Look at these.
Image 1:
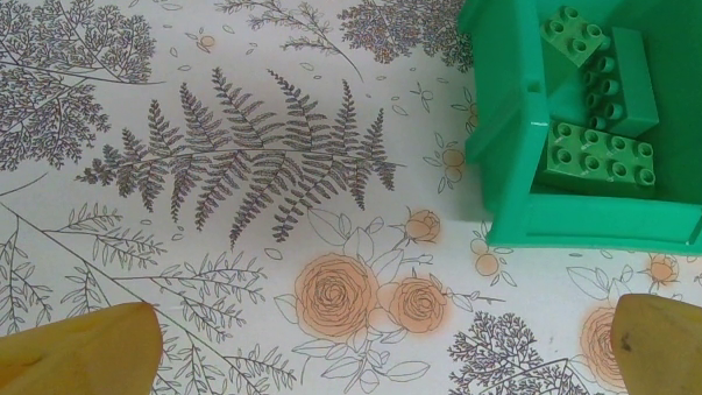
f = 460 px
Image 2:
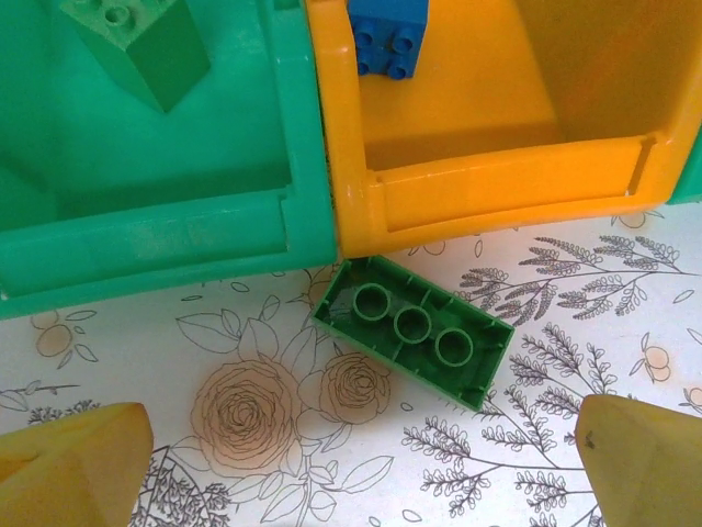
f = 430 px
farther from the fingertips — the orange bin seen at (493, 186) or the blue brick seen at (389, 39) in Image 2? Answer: blue brick
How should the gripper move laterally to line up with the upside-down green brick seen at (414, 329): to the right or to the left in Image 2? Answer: right
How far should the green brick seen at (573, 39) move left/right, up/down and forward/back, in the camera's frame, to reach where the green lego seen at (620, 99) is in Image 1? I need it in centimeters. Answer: right by 2.8, down by 3.4, forward by 0.3
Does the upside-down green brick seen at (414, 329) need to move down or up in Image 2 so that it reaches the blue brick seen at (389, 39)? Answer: up
